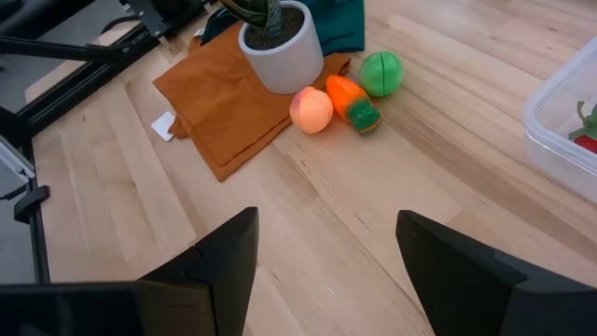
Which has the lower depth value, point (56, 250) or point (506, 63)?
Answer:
point (506, 63)
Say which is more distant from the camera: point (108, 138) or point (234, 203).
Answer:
point (108, 138)
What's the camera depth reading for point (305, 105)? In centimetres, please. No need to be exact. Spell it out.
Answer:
thirty-four centimetres
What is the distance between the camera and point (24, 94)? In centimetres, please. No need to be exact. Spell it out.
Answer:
sixty-five centimetres
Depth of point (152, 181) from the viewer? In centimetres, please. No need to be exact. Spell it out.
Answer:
forty-one centimetres
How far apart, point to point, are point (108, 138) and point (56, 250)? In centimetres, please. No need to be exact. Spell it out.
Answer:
eighteen centimetres
